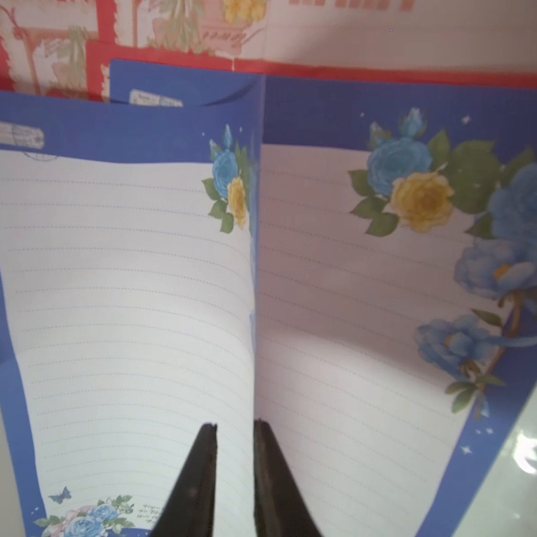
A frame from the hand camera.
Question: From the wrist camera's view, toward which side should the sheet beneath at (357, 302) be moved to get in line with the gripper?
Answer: Left.

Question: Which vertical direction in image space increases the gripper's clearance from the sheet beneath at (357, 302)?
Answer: Down.

